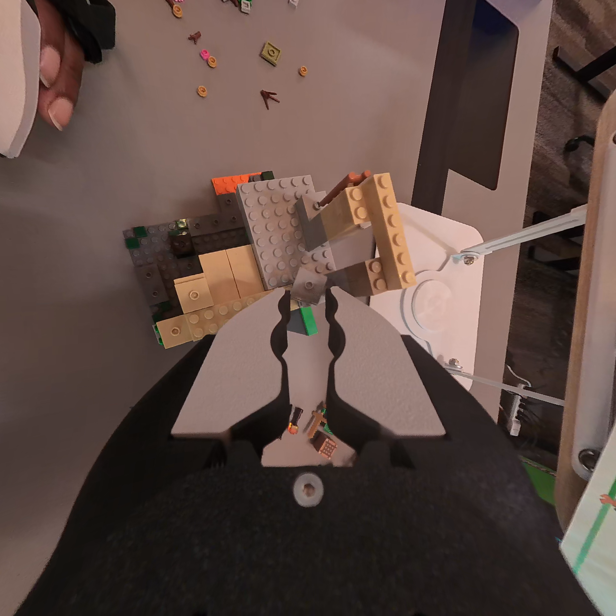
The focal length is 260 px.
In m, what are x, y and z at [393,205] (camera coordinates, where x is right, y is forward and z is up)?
(0.035, 0.106, 0.042)

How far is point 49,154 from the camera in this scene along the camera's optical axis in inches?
7.80

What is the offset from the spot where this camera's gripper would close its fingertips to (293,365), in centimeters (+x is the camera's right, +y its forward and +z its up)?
(-1.5, 11.8, -6.7)

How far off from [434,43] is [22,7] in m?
0.418

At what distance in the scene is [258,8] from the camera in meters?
0.253

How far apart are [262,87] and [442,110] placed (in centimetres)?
23.3

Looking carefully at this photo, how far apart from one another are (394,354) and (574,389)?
15.9 cm

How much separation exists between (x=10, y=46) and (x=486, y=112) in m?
0.476

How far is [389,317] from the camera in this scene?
296 millimetres

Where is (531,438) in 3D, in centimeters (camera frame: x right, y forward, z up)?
(119.3, 138.2, -69.7)

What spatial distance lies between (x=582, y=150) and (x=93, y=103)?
8.293ft

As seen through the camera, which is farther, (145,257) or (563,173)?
(563,173)

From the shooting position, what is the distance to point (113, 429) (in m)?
0.210

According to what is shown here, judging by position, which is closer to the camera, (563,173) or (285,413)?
(285,413)

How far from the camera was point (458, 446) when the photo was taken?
0.198ft

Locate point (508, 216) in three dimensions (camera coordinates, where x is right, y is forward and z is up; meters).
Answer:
(0.288, 0.371, 0.132)

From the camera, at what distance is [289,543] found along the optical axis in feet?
0.140

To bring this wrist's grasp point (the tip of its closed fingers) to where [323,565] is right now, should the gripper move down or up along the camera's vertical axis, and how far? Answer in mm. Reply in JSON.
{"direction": "down", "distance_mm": 49}

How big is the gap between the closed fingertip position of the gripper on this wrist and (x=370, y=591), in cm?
11.8

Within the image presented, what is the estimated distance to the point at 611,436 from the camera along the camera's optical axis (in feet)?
0.393

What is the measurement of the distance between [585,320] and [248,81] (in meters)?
0.333

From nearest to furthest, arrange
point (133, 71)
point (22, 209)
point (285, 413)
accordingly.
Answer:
point (285, 413), point (22, 209), point (133, 71)

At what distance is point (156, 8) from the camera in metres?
0.224

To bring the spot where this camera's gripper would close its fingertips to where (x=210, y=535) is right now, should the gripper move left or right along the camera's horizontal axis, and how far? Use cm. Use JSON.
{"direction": "left", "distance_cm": 1.7}

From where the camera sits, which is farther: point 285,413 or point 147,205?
point 147,205

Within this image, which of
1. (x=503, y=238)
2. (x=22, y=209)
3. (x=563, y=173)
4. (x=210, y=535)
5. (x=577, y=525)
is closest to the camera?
(x=210, y=535)

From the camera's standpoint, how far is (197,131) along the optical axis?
23.4cm
